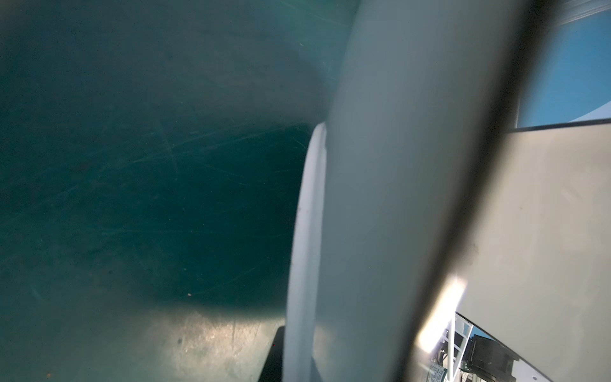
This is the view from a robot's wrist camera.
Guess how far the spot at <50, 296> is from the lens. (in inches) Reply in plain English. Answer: Estimated at 4.2 inches.
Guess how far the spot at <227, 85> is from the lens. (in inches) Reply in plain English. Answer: Estimated at 6.0 inches.
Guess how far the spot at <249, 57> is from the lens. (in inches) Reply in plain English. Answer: Estimated at 6.3 inches.
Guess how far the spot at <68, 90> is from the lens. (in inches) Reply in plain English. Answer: Estimated at 4.1 inches.
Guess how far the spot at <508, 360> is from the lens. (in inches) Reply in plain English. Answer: Estimated at 19.8 inches.
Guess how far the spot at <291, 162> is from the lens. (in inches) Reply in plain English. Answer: Estimated at 7.7 inches.
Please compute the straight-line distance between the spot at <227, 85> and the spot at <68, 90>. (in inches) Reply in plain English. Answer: Just about 3.2 inches.
